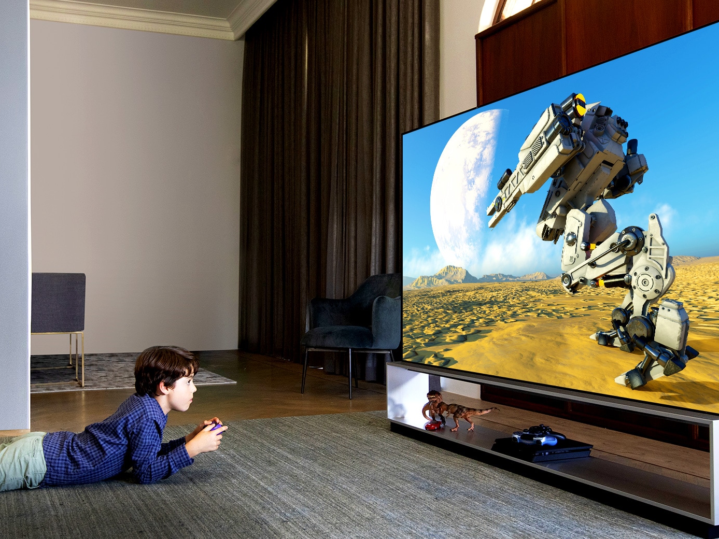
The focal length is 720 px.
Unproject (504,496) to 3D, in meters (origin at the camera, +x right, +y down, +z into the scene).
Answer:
(0.42, 0.67, 2.14)

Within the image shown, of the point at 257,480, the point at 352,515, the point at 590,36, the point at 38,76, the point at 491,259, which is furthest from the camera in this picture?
the point at 38,76

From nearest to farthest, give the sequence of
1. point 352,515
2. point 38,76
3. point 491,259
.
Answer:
point 352,515 < point 491,259 < point 38,76

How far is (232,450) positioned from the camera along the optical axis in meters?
2.70

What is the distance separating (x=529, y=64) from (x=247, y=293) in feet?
13.7

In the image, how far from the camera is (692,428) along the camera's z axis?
9.34 ft

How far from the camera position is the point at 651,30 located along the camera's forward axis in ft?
10.1

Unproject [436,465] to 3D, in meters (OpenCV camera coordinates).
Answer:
(0.26, 0.68, 2.51)

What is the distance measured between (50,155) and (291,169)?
7.87 feet

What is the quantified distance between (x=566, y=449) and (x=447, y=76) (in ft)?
8.60

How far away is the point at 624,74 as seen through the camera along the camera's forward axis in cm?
223

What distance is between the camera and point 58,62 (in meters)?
6.72

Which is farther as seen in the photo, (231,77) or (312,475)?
(231,77)

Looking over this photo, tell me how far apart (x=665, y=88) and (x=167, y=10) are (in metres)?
6.04

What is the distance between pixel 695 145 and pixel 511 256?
29.4 inches

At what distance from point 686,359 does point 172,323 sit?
5.88 metres

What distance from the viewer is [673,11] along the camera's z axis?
298 centimetres

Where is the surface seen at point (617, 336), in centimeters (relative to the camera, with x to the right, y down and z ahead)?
(76, 20, 216)

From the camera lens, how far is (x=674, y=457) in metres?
2.70

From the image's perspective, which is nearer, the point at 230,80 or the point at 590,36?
the point at 590,36

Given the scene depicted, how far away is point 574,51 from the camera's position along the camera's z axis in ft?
11.4

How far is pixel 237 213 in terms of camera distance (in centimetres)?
752
